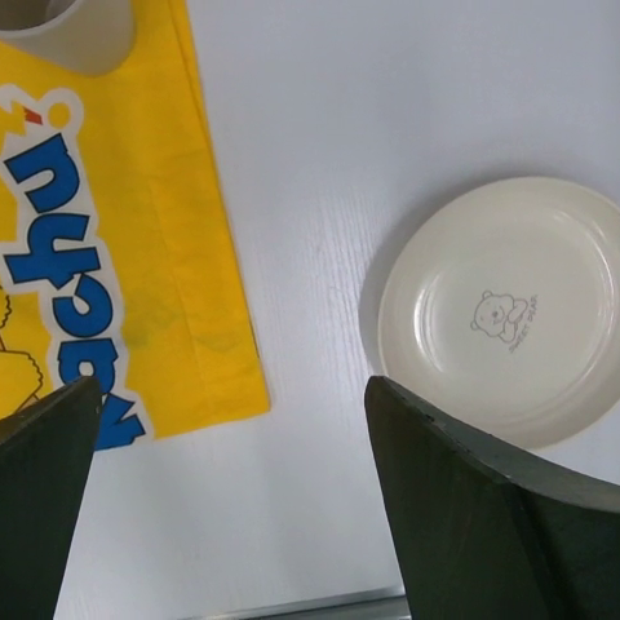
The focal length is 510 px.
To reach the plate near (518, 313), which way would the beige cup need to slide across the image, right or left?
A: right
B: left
A: right
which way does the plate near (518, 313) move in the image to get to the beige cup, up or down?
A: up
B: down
A: up
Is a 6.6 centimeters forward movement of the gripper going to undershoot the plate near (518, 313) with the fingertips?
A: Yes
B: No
A: Yes
